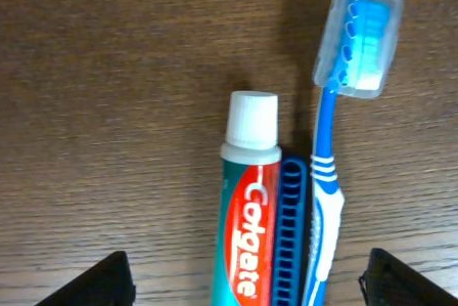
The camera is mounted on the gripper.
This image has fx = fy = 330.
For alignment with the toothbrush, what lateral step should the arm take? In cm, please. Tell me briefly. 3.5 centimetres to the right, approximately.
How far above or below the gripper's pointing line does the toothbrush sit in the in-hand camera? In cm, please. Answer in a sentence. Nudge it 5.9 centimetres up.
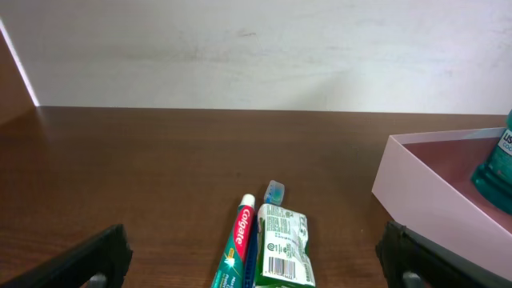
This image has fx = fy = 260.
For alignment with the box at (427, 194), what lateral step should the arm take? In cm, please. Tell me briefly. 17.3 centimetres to the right, approximately.
